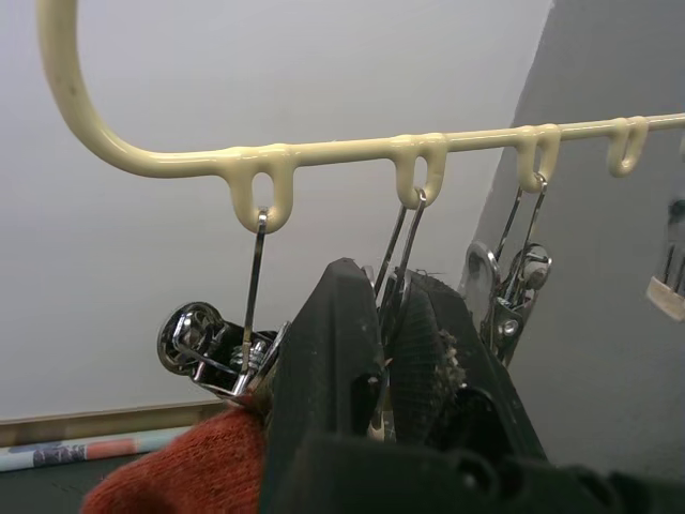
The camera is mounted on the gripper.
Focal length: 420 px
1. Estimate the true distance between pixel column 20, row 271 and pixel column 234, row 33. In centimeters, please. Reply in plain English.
From pixel column 20, row 271 to pixel column 234, row 33 it is 46.3 centimeters.
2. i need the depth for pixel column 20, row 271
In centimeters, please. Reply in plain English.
The camera sees pixel column 20, row 271 at a depth of 61.4 centimeters.
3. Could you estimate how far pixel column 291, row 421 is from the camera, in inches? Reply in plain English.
Measured from the camera, pixel column 291, row 421 is 2.5 inches away.
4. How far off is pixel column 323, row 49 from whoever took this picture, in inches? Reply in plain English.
Pixel column 323, row 49 appears at a camera distance of 22.4 inches.
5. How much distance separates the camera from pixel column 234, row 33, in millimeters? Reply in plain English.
In this image, the depth of pixel column 234, row 33 is roughly 524 millimeters.
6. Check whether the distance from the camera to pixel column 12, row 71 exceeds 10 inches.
Yes.
